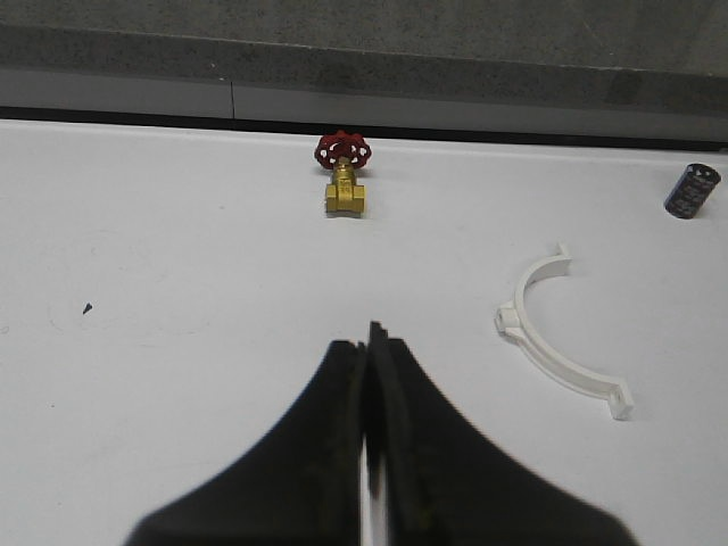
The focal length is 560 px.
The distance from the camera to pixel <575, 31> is 587 millimeters.
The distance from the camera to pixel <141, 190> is 493 millimeters.
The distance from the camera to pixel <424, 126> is 591 millimeters.
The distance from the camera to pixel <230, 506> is 61 millimeters.
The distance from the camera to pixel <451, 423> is 86 millimeters.
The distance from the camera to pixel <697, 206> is 532 millimeters.
